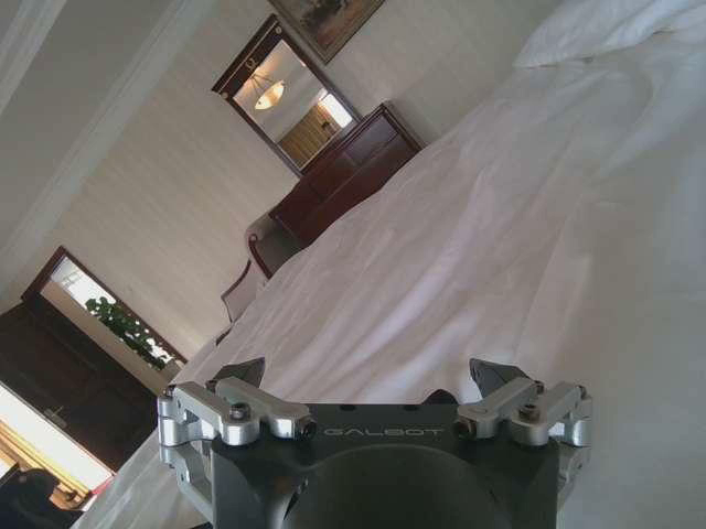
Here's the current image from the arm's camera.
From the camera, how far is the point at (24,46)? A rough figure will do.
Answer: 253 centimetres
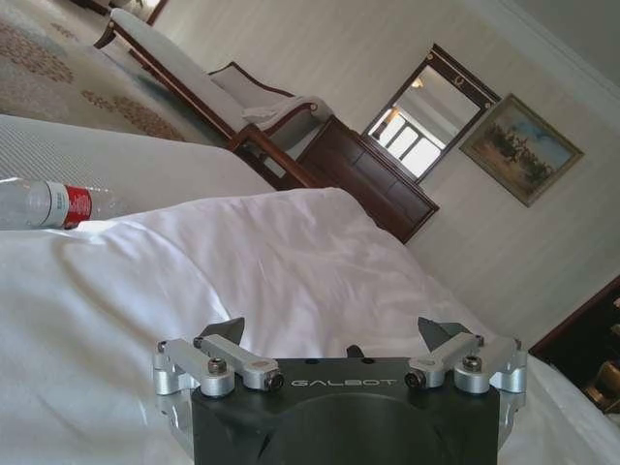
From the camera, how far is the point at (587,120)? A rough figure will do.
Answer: 318 centimetres
